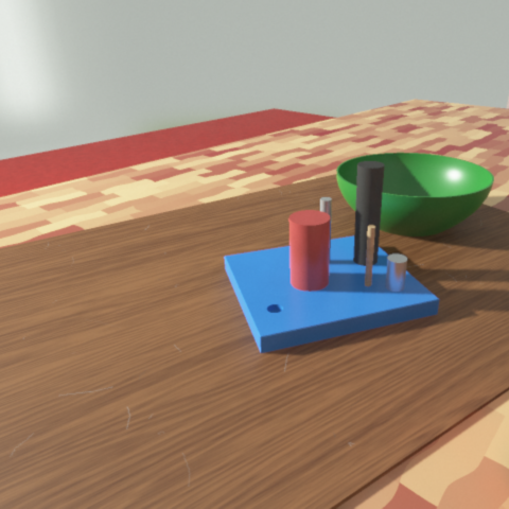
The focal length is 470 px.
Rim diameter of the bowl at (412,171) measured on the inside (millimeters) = 126
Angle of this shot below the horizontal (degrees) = 26
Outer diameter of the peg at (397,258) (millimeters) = 12
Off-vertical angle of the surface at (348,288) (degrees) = 90
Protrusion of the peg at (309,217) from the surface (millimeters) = 44
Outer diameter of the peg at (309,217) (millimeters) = 24
